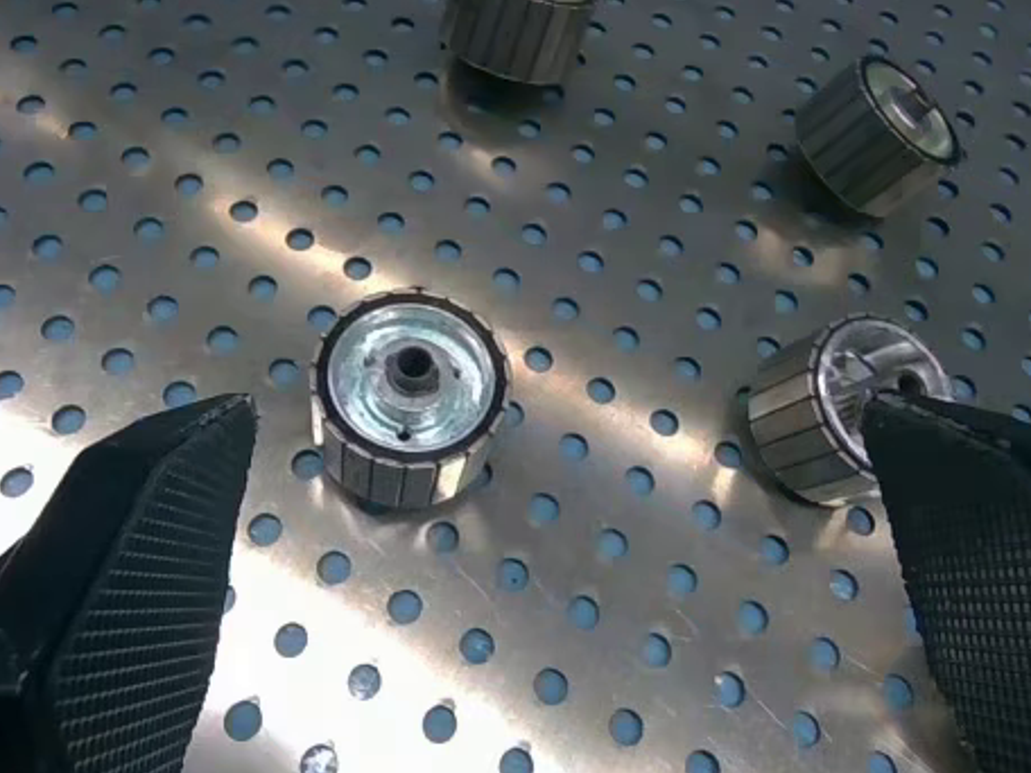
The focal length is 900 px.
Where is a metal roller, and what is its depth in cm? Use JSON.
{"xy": [812, 389], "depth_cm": 18.7}
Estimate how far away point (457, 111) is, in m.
0.249
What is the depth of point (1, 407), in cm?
18.5
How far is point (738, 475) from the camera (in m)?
0.206
